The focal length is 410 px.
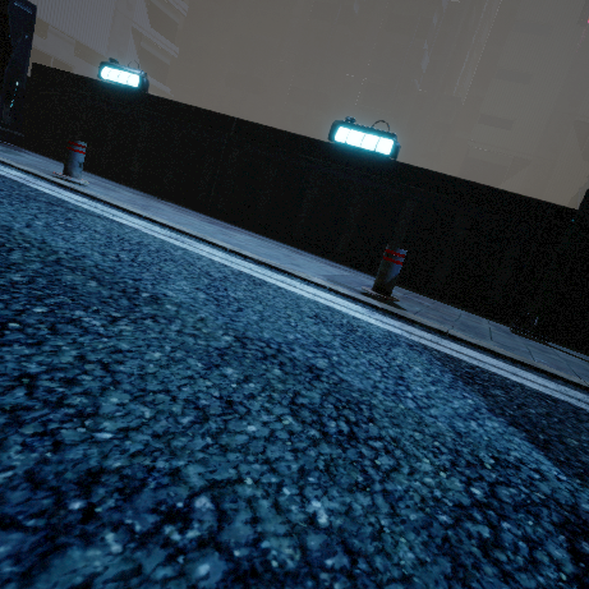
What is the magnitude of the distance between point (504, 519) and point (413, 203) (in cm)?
644

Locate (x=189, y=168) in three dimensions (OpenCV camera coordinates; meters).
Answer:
(-2.11, -2.57, 8.85)

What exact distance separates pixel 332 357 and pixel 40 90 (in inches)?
460

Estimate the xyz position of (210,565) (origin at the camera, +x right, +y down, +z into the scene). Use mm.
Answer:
(-143, 467, 685)

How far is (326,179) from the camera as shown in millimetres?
7584

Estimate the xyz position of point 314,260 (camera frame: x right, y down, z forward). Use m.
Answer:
(0.36, -0.54, 6.73)

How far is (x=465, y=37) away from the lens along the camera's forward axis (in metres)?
61.2

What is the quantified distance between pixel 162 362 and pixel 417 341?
2081mm

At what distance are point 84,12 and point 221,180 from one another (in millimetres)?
61220

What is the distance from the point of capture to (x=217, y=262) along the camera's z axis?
3.65 m

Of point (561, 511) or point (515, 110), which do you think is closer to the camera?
point (561, 511)

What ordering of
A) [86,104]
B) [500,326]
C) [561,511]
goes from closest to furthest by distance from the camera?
[561,511]
[500,326]
[86,104]

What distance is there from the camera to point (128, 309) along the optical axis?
1.82 meters

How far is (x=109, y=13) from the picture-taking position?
57.5 meters

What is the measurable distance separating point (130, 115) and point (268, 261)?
265 inches

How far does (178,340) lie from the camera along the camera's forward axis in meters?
1.64

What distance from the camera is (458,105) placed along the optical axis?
6184cm

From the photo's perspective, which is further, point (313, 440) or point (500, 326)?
point (500, 326)

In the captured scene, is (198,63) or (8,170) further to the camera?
(198,63)

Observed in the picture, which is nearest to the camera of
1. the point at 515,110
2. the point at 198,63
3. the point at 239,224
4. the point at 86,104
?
the point at 239,224

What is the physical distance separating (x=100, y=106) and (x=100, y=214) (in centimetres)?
687

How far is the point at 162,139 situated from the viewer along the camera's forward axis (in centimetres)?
910

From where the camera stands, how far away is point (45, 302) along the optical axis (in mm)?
1631
